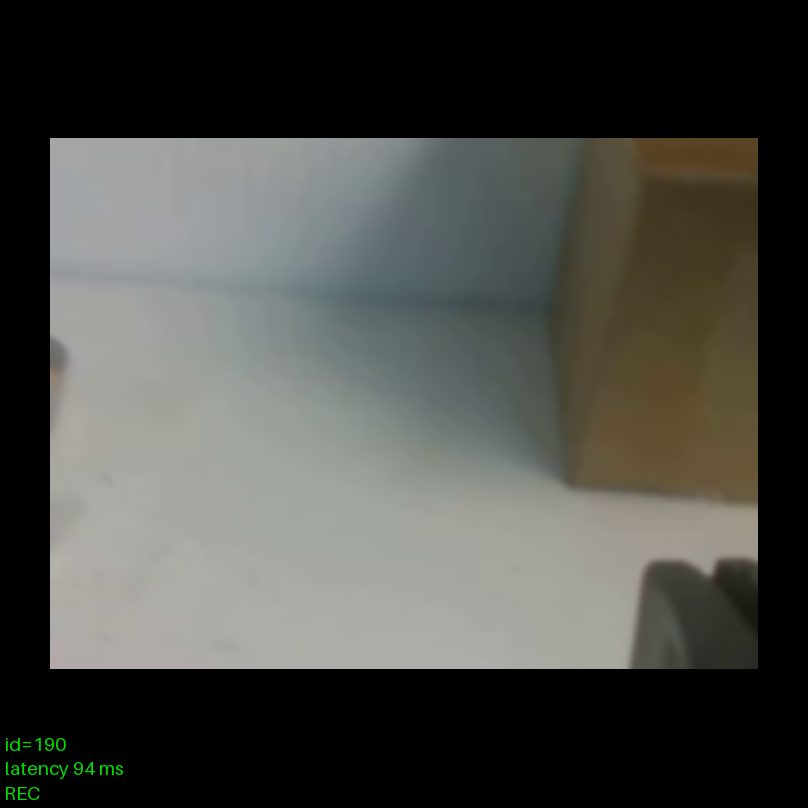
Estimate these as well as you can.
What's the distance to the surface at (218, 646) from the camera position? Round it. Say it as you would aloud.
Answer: Thirty-eight centimetres
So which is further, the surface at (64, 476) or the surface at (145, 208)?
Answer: The surface at (145, 208)
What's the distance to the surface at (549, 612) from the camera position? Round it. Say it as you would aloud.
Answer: Forty-one centimetres
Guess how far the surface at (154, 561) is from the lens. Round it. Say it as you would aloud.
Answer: Forty-three centimetres
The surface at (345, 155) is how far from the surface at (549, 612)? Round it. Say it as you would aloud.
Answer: Thirty-nine centimetres
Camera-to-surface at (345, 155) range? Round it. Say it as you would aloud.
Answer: Sixty-seven centimetres
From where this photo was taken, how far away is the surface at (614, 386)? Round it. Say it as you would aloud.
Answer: Forty-five centimetres
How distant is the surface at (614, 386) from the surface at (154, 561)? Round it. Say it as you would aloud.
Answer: Twenty-three centimetres
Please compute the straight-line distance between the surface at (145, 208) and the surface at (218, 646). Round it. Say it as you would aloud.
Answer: Forty-two centimetres
